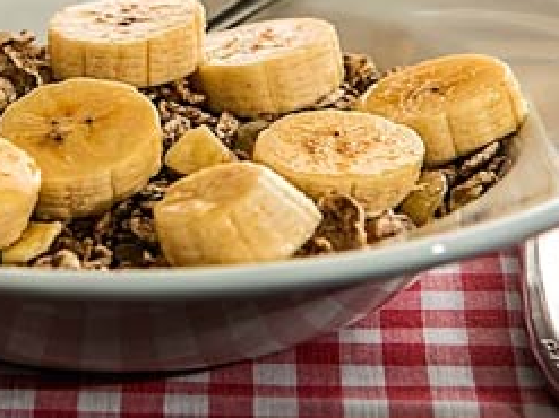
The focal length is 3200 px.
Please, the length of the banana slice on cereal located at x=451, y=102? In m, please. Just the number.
0.032
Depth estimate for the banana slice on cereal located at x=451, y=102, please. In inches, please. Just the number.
24.2
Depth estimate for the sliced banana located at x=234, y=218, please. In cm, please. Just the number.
56.5
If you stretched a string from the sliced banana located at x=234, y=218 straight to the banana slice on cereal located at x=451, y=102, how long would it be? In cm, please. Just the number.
7.0
